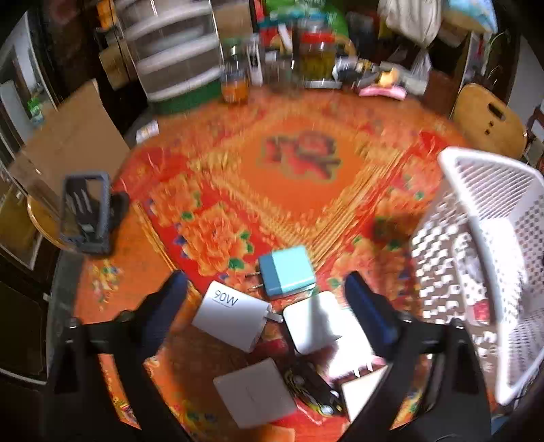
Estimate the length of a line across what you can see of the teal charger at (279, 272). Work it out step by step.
Real size ≈ 4.4 cm
Endpoints: (274, 251), (286, 296)
Size in the image = √((286 - 274)² + (296 - 251)²) = 47 px
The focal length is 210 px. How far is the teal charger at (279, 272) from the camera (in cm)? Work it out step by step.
Distance from the camera = focal length · real size / size in the image = 210 · 4.4 / 47 = 19.7 cm
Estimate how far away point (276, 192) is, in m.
0.280
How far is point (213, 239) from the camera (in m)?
0.250
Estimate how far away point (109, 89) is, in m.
0.675
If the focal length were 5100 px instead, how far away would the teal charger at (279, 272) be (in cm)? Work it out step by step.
Distance from the camera = focal length · real size / size in the image = 5100 · 4.4 / 47 = 477.4 cm
